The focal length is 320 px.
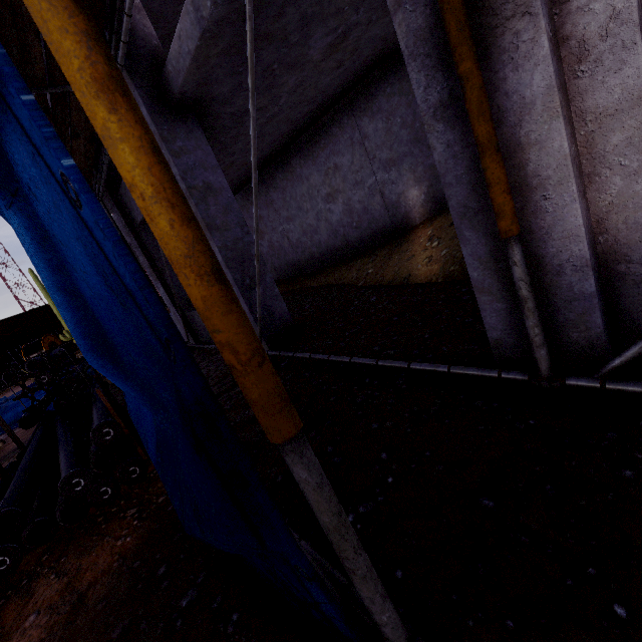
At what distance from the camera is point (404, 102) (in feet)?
19.1

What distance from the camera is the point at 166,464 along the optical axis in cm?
218

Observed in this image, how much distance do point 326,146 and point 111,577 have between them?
8.02 m

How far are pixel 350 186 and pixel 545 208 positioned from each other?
256 inches

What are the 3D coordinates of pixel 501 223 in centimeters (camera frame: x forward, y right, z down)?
(158, 89, -48)

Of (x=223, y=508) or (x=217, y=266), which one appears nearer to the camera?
(x=217, y=266)

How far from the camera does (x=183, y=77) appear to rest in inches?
145

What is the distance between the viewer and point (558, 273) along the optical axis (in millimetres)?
1698

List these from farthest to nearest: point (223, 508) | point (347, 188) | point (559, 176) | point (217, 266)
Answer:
point (347, 188), point (559, 176), point (223, 508), point (217, 266)

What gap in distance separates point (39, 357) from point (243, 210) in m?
7.99

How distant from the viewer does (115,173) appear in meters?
7.25

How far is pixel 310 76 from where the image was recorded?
5.02 meters

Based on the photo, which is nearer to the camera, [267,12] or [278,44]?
[267,12]

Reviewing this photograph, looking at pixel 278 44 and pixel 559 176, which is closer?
pixel 559 176

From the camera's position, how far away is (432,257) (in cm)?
507

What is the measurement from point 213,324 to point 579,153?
187cm

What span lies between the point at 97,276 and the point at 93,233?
0.26 metres

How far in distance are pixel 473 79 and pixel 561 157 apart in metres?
0.53

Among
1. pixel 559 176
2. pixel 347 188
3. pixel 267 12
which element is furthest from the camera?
pixel 347 188

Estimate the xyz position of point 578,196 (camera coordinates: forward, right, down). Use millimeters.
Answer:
(1501, 1203, -584)

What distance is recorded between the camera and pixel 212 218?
14.8 feet

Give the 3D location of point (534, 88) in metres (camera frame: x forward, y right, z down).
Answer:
(1.42, 0.94, -1.03)

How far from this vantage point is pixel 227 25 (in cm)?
319
